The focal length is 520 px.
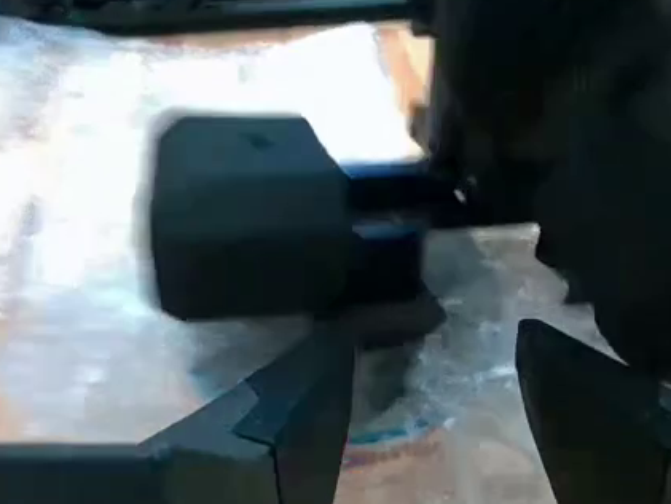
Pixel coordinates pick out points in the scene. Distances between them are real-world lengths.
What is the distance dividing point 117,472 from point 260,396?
0.037m

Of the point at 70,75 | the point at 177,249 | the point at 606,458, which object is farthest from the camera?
the point at 70,75

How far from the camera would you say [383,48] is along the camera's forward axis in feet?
1.442

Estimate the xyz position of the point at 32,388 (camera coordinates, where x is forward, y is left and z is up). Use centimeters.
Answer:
(23.5, 12.8, -5.8)

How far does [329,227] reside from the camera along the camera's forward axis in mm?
105

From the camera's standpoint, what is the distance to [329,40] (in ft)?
1.487

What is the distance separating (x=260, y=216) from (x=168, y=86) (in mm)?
345

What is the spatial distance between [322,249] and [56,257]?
0.237 metres

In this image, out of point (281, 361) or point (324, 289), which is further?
point (324, 289)

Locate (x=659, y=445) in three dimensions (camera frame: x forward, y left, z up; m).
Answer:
(0.057, -0.038, -0.023)

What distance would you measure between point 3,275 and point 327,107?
8.76 inches

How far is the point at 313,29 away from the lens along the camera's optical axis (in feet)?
1.578

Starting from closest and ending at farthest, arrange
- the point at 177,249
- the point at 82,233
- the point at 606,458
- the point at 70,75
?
the point at 606,458 < the point at 177,249 < the point at 82,233 < the point at 70,75

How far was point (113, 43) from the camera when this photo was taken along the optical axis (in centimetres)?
46.2

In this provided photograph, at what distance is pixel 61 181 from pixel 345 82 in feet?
0.680

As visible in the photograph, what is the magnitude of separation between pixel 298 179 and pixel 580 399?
0.067 metres

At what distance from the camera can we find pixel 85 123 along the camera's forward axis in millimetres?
377

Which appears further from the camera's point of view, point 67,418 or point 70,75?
point 70,75

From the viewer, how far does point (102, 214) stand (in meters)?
0.313

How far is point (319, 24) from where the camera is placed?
0.485 meters

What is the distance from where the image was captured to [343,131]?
35.6cm

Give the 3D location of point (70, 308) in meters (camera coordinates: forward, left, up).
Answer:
(0.267, 0.128, -0.028)

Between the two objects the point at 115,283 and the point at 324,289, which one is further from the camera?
the point at 115,283
